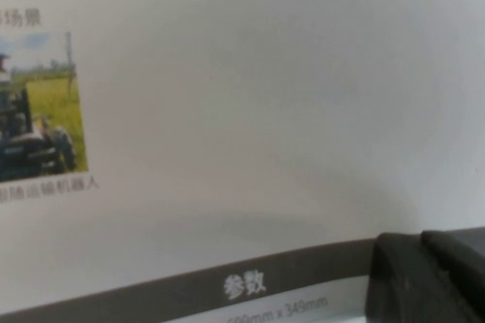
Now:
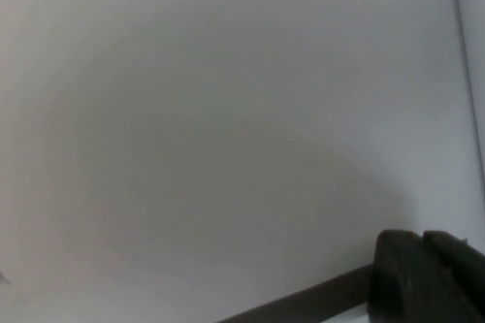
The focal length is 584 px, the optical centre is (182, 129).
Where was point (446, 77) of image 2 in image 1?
out of view
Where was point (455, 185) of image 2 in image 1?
out of view
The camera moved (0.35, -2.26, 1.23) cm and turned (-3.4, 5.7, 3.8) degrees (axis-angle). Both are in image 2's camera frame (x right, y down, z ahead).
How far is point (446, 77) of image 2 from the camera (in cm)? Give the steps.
Match in image 1: out of view, so can't triangulate
Depth ≈ 13.5 cm
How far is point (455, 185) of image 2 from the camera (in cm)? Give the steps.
Match in image 1: out of view, so can't triangulate
Depth ≈ 13.4 cm
